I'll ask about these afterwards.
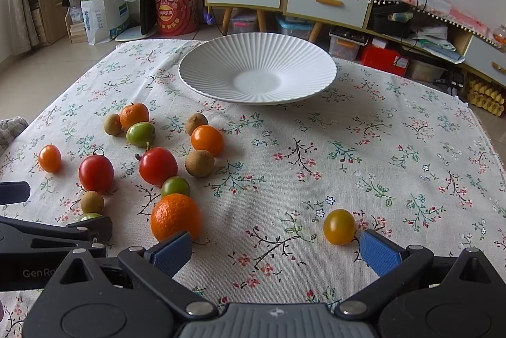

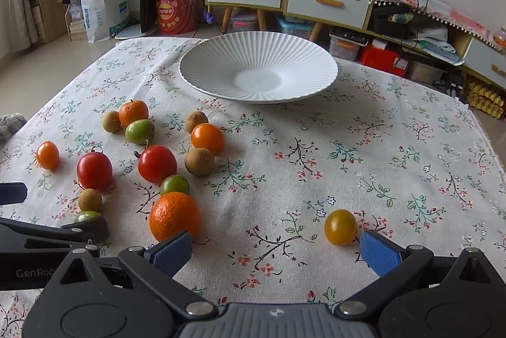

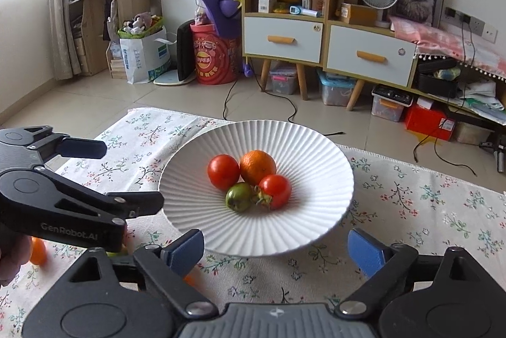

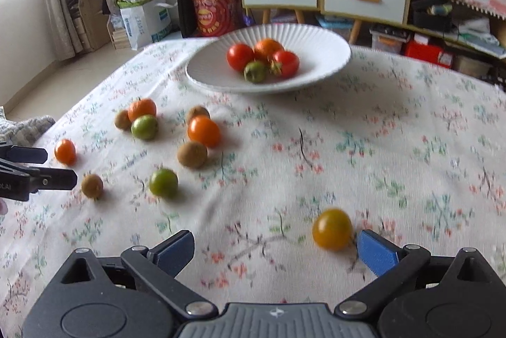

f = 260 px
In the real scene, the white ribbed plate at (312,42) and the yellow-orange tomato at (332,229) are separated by 283 mm, point to point.
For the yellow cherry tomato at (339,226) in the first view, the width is 28 mm.
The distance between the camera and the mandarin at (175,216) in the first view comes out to 178 mm.
